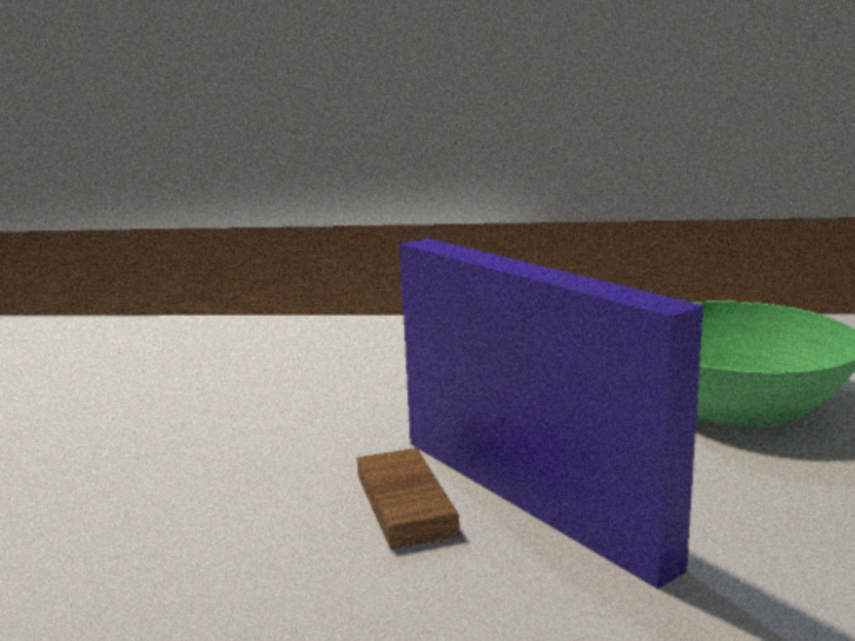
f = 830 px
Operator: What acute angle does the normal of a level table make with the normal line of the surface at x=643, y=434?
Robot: Approximately 90°.
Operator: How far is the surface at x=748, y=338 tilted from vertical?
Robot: Approximately 34°.
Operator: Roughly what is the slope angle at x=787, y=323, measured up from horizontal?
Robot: Approximately 68°.
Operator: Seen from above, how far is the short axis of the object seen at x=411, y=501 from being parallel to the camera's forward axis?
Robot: Approximately 74°.
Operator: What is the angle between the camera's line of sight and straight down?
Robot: Approximately 73°.
